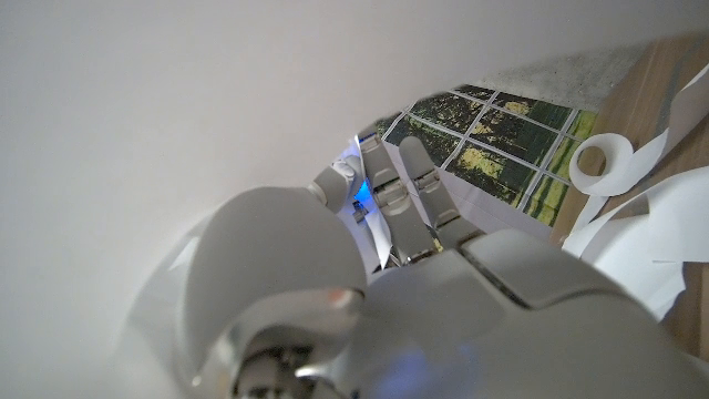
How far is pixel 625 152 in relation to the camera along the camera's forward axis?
0.368 metres

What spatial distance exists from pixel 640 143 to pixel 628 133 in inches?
3.01

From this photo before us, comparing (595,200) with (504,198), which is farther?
(504,198)

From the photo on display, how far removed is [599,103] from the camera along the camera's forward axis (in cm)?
65.0

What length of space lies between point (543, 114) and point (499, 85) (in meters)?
0.155

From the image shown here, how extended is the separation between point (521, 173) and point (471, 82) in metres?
0.334

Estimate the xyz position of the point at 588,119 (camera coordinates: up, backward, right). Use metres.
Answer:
(0.212, -0.658, 0.642)

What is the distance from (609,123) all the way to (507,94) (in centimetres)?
27.5

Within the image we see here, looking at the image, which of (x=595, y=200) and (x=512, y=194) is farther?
(x=512, y=194)

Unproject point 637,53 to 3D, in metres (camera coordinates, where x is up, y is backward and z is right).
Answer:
(0.314, -0.556, 0.651)

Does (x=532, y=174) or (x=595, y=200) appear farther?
(x=532, y=174)

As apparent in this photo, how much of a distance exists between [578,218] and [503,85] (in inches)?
19.64

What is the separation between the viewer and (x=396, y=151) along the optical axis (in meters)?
0.727

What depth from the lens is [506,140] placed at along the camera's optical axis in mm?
676

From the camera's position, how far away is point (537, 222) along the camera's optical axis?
570mm

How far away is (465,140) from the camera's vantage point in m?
0.704

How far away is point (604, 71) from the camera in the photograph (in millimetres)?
609

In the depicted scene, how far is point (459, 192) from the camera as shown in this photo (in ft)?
2.079

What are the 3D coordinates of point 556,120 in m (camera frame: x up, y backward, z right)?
(0.214, -0.672, 0.568)

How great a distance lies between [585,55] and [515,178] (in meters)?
0.325

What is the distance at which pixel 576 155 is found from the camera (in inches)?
16.26
